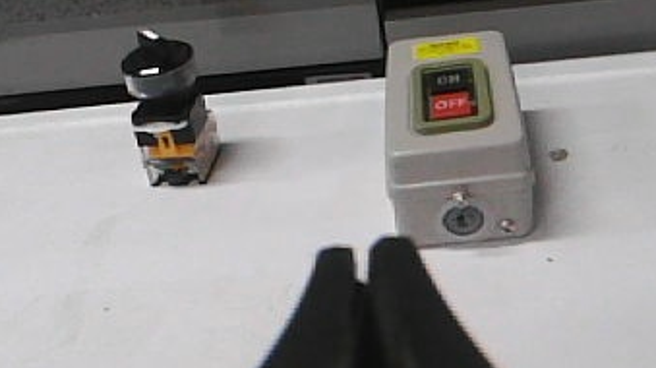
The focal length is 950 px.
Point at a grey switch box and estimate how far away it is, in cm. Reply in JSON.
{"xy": [461, 179], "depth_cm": 37.6}
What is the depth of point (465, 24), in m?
0.523
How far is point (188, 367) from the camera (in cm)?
35.8
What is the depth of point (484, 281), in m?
0.373
